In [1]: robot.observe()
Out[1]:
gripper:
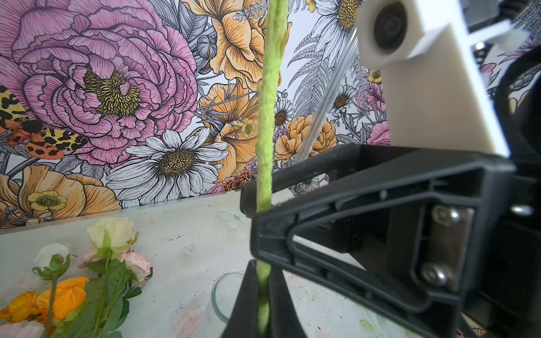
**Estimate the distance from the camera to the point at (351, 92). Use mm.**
751 millimeters

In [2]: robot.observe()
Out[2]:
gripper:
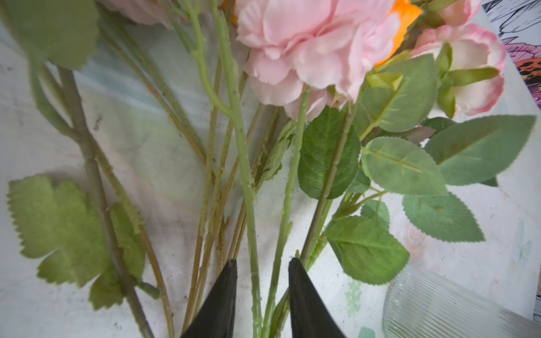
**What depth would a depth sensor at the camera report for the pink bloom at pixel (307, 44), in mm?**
73 millimeters

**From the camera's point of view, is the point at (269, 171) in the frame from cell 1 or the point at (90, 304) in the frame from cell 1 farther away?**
The point at (90, 304) in the frame from cell 1

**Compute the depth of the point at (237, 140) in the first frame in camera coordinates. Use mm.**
673 millimeters

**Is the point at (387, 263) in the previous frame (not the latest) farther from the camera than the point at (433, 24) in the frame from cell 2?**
No

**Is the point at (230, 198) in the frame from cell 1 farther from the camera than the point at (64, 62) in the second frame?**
Yes

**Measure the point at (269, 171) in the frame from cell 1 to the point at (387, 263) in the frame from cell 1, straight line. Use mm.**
63 millimeters

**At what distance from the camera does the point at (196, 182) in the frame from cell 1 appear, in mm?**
662 millimeters

